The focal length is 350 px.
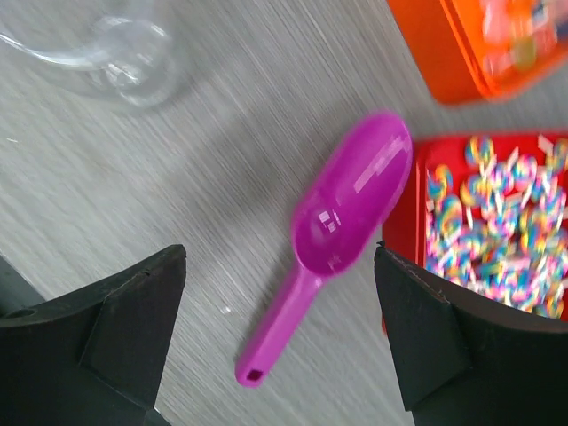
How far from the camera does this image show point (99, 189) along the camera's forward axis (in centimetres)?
24.8

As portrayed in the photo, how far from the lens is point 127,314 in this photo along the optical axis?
3.73 inches

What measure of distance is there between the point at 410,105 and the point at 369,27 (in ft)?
0.225

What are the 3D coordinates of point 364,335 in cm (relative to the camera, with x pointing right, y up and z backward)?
(7.1, -11.0, -31.0)

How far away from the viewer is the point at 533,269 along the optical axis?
1.010ft

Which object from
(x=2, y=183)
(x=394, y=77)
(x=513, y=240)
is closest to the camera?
(x=2, y=183)

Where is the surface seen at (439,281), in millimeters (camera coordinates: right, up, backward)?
(46, -21, -103)

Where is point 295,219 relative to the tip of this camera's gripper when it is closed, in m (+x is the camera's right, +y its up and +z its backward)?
(0.010, 0.013, -0.089)

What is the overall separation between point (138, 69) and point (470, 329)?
0.252m

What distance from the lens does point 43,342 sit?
0.062 meters

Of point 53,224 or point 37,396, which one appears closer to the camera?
point 37,396

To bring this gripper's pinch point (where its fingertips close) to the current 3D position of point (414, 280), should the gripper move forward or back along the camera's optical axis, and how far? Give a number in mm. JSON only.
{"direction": "back", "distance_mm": 45}

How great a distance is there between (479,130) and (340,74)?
0.445 feet

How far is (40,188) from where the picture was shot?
24.0 cm

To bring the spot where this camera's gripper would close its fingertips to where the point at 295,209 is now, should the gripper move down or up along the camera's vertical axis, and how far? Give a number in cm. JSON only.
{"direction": "up", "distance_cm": 2.1}

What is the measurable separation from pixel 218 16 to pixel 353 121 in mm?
126

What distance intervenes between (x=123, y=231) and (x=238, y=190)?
90mm

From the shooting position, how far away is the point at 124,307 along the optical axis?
9.3 cm

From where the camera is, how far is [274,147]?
0.268 m

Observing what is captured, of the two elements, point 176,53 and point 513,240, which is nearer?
point 176,53

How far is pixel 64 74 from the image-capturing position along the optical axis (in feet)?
0.762

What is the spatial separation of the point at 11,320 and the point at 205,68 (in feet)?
0.727

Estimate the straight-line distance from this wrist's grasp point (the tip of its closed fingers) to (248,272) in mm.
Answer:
136

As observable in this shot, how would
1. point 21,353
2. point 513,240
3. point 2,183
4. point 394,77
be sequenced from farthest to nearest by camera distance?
point 513,240 > point 394,77 > point 2,183 > point 21,353

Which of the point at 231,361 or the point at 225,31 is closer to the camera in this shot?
the point at 225,31

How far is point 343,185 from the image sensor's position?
252mm

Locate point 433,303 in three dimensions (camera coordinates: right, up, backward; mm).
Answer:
(39, -24, -91)
